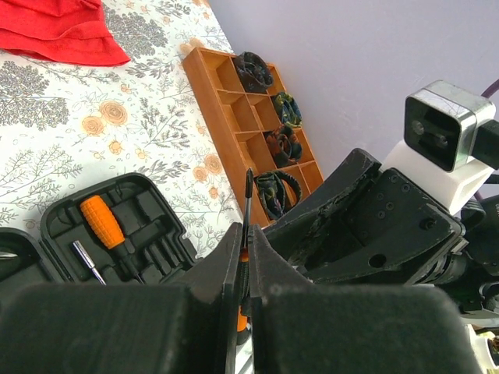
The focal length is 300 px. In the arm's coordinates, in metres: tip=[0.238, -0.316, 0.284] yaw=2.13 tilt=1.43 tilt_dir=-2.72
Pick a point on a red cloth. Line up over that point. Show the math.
Red cloth: pixel (52, 30)
Spot straight below the gripper: (63, 295)
Offset right in the image ≈ -0.106 m
Offset up in the image ≈ 0.319 m
Image right, in the arm's axes = (cos(yaw), sin(yaw)) = (cos(2.13), sin(2.13)) = (-0.531, 0.848)
Image up, in the arm's axes = (-sin(yaw), cos(yaw)) = (-0.848, -0.531)
Move = offset right * image right + offset up * image up = -0.106 * (-0.531, 0.848) + 0.319 * (-0.848, -0.531) = (-0.214, -0.259) m
Target = tip + move = (0.238, -0.316) + (-0.214, -0.259) = (0.024, -0.575) m
Length of the move = sqrt((-0.214)^2 + (-0.259)^2) = 0.336 m
Lined up before moving (within 0.02 m)? 0.336 >= 0.02, so no
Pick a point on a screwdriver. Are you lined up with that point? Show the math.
Screwdriver: pixel (97, 213)
Spot straight below the gripper: (63, 295)
Offset right in the image ≈ 0.003 m
Offset up in the image ≈ 0.086 m
Image right, in the arm's axes = (cos(yaw), sin(yaw)) = (cos(2.13), sin(2.13)) = (-0.531, 0.848)
Image up, in the arm's axes = (-sin(yaw), cos(yaw)) = (-0.848, -0.531)
Move = offset right * image right + offset up * image up = 0.003 * (-0.531, 0.848) + 0.086 * (-0.848, -0.531) = (-0.075, -0.043) m
Target = tip + move = (0.238, -0.316) + (-0.075, -0.043) = (0.163, -0.359) m
Length of the move = sqrt((-0.075)^2 + (-0.043)^2) = 0.086 m
Lined up (within 0.02 m)? 0.086 >= 0.02, so no
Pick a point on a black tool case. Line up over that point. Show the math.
Black tool case: pixel (161, 255)
Spot straight below the gripper: (63, 295)
Offset right in the image ≈ 0.092 m
Offset up in the image ≈ 0.059 m
Image right, in the arm's axes = (cos(yaw), sin(yaw)) = (cos(2.13), sin(2.13)) = (-0.531, 0.848)
Image up, in the arm's axes = (-sin(yaw), cos(yaw)) = (-0.848, -0.531)
Move = offset right * image right + offset up * image up = 0.092 * (-0.531, 0.848) + 0.059 * (-0.848, -0.531) = (-0.099, 0.047) m
Target = tip + move = (0.238, -0.316) + (-0.099, 0.047) = (0.139, -0.269) m
Length of the move = sqrt((-0.099)^2 + 0.047^2) = 0.110 m
Lined up before moving (within 0.02 m)? 0.110 >= 0.02, so no
